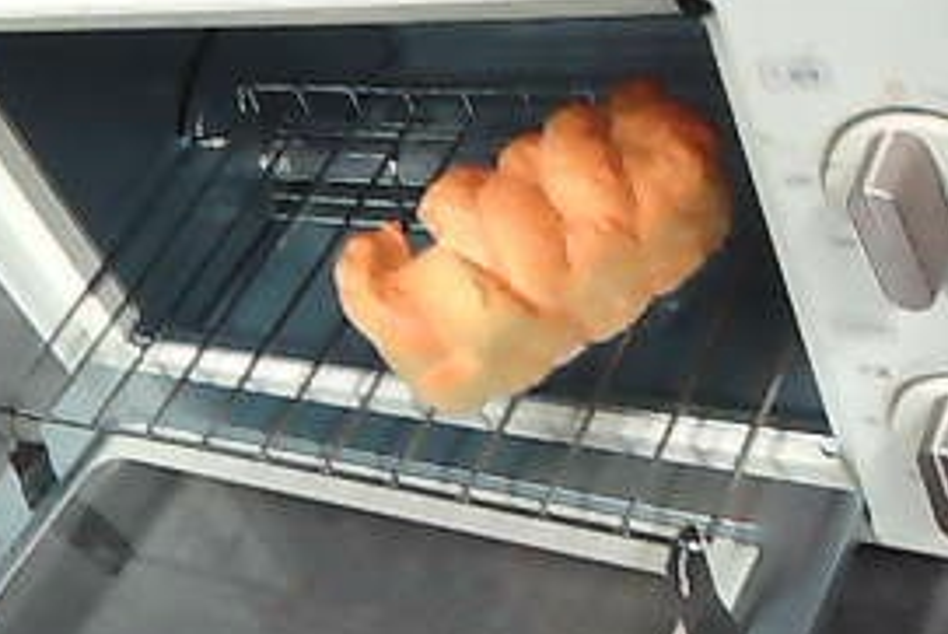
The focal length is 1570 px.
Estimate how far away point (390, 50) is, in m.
0.54
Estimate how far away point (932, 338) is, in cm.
33.7
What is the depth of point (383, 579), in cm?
50.4
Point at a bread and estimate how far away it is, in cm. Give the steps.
Location: (603, 208)
Edge pixels: (378, 345), (720, 140)
Span in the image = √((720 - 378)² + (345 - 140)²) = 399 px
Real span ≈ 10.2 cm
Depth = focal length · real span / span in the image = 1570 · 10.2 / 399 = 40.1 cm
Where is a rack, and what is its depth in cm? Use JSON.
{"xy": [204, 338], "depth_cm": 55.0}
